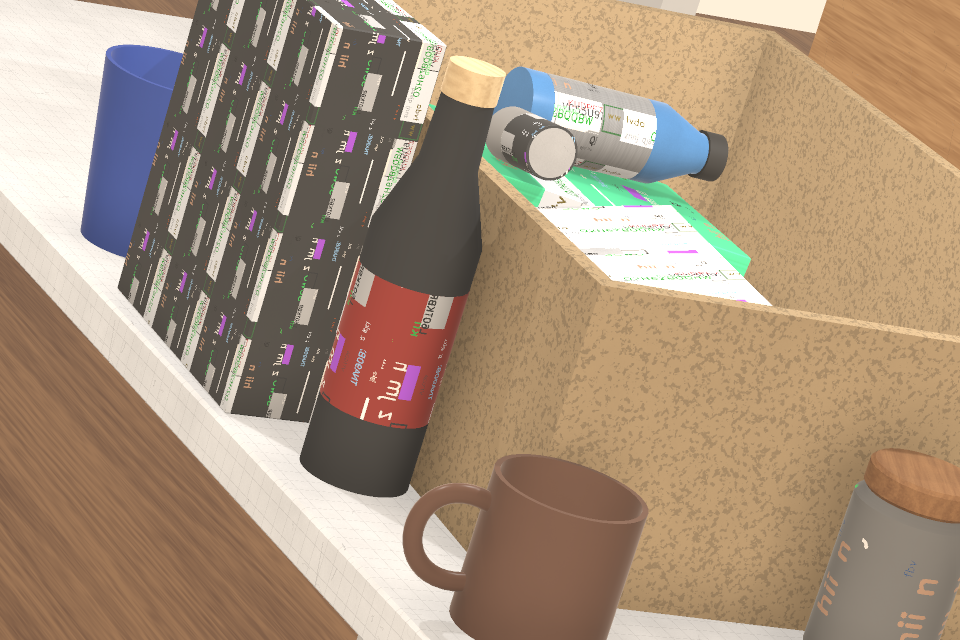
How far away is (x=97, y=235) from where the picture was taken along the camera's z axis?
2322 millimetres

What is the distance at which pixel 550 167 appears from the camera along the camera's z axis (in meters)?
2.292

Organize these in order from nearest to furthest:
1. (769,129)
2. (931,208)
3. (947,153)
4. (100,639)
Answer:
(931,208) → (769,129) → (100,639) → (947,153)

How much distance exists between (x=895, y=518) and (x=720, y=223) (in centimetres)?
67.0

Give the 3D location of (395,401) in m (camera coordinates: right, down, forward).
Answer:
(-0.044, 0.042, 2.044)

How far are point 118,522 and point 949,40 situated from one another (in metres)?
1.054

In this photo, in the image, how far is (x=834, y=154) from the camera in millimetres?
2509

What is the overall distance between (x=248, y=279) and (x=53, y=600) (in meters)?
1.988

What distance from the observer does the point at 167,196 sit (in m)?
2.214

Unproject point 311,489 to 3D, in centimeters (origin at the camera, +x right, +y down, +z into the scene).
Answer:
(-8.7, 8.8, 204.5)

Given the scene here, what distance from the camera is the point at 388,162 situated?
6.876 ft

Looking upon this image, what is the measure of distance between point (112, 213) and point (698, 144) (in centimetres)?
37.0

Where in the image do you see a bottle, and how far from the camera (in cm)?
[618, 128], 238.5 cm

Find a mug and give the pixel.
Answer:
(535, 550)

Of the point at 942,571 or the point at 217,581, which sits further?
the point at 217,581

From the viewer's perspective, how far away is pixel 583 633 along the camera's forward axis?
75.28 inches

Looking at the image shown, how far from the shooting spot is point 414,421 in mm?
2056

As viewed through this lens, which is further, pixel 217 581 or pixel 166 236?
pixel 217 581

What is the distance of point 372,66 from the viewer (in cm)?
206.9
